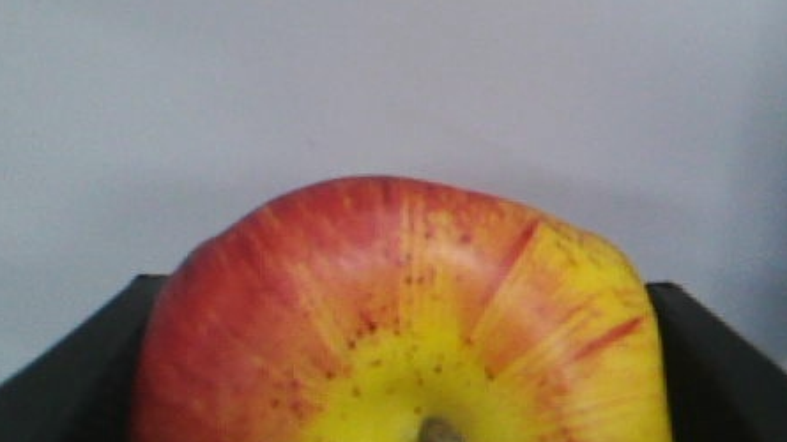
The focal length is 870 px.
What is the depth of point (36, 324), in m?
0.179
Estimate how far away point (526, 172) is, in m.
0.166
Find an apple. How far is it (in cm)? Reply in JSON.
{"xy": [400, 373], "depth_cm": 8.2}
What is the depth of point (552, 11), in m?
0.159
